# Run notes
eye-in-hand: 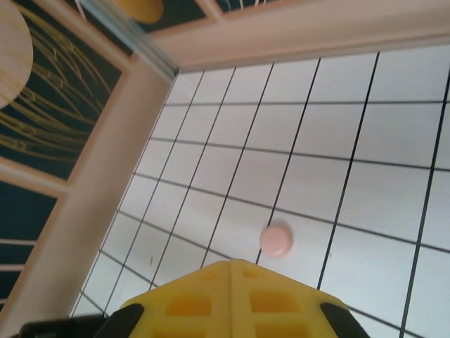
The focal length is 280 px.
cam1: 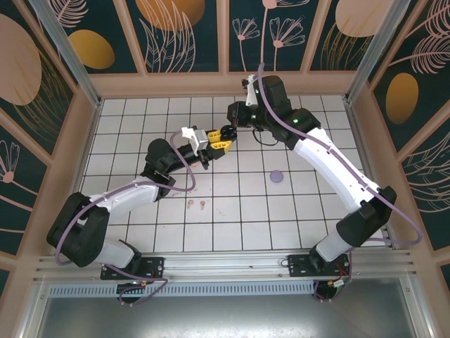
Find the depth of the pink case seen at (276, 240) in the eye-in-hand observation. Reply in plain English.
The distance between the lens and the pink case seen at (276, 240) in the eye-in-hand observation is 0.416 meters.
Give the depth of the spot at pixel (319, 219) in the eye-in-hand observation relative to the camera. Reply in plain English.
The spot at pixel (319, 219) in the eye-in-hand observation lies at roughly 0.410 meters from the camera.
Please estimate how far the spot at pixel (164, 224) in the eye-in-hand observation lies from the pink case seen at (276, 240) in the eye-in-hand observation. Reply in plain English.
Straight-line distance, the spot at pixel (164, 224) in the eye-in-hand observation to the pink case seen at (276, 240) in the eye-in-hand observation: 0.258 meters.
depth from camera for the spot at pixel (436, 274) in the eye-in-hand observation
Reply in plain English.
The depth of the spot at pixel (436, 274) in the eye-in-hand observation is 0.315 meters.
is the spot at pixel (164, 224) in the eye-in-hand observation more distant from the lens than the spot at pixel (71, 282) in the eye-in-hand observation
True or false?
false
